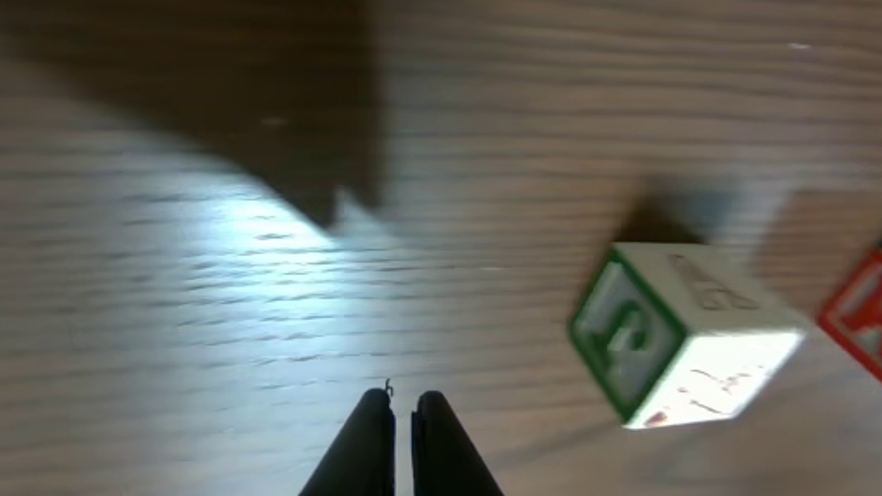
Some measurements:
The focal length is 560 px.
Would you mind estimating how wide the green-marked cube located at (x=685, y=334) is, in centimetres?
4.2
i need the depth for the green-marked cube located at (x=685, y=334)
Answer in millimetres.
107
